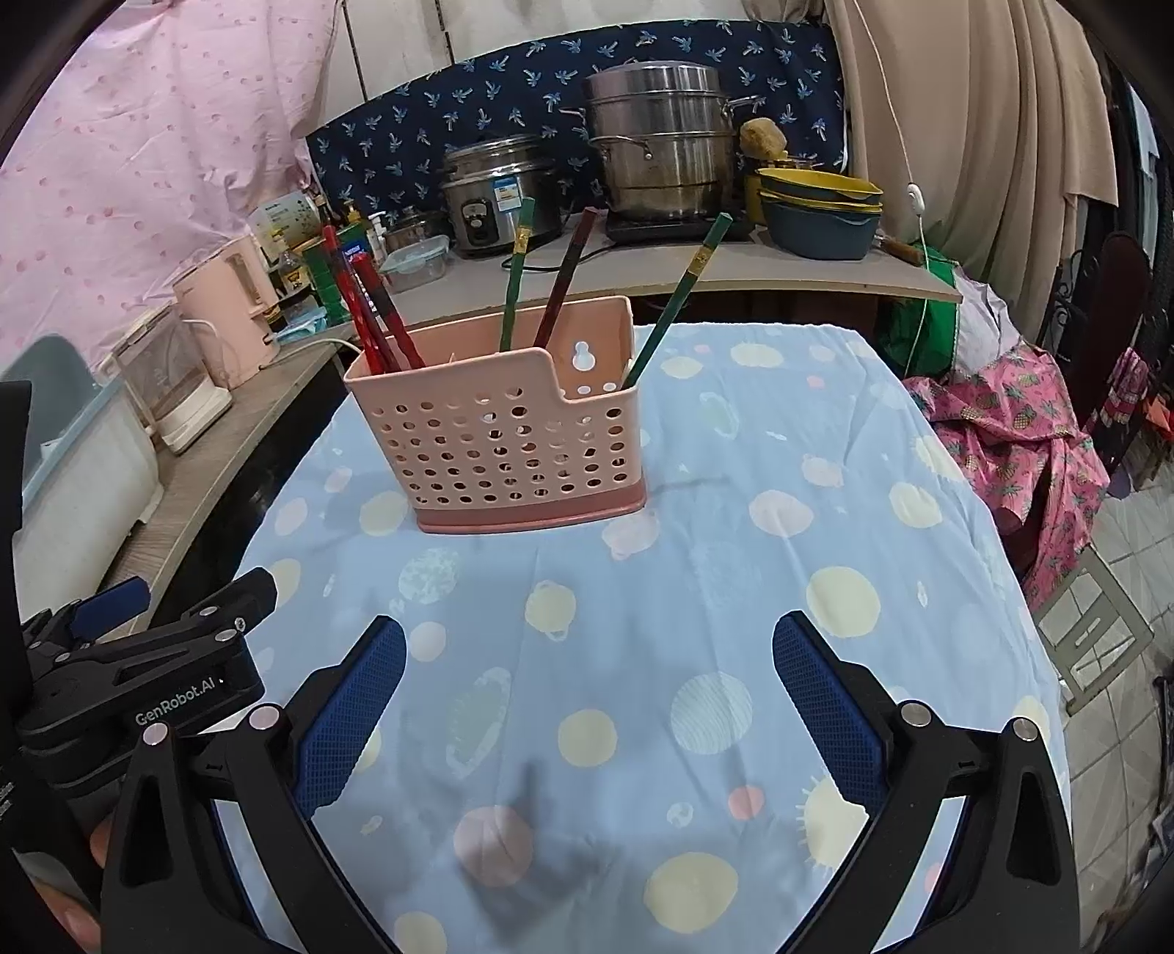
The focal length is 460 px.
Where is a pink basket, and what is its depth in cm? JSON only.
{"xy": [527, 439], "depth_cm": 28.5}
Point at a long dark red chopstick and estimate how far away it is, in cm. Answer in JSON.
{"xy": [580, 236], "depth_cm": 20.0}
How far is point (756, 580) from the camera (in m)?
0.279
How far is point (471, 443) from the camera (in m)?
0.286
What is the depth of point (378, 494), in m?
0.389
